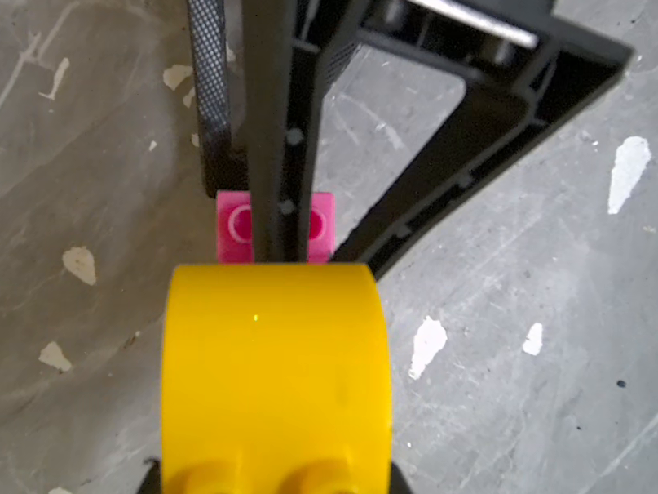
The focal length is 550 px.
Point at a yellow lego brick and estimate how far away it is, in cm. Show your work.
Pixel: (276, 423)
Edge pixels: (162, 460), (389, 460)
Size in pixels = 389 − 162 = 227 px
Physical size ≈ 3.1 cm
Depth = focal length × physical size ÷ size in pixels = 550 × 3.1 ÷ 227 = 7.5 cm
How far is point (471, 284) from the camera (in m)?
0.19
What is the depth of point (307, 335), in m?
0.08
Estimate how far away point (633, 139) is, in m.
0.19
